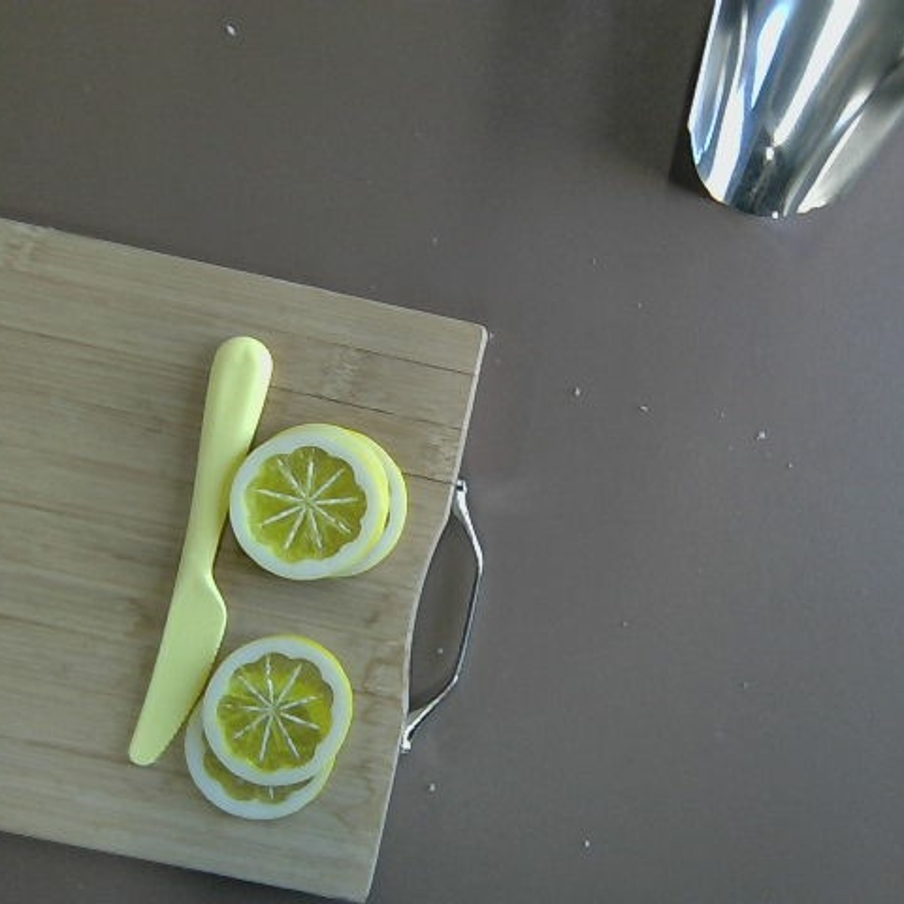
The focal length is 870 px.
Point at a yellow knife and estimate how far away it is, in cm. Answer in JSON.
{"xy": [240, 375], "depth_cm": 33.6}
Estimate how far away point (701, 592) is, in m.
0.371
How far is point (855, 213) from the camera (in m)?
0.370
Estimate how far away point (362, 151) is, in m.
0.363
